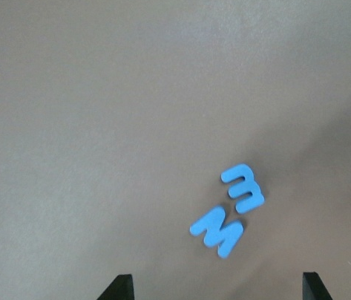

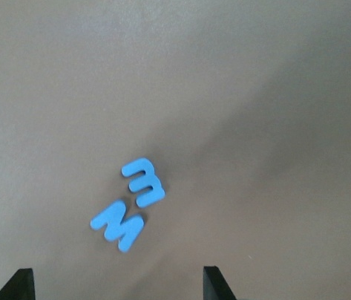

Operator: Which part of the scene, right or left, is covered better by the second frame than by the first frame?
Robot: Right
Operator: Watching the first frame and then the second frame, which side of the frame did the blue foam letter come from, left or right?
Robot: Right
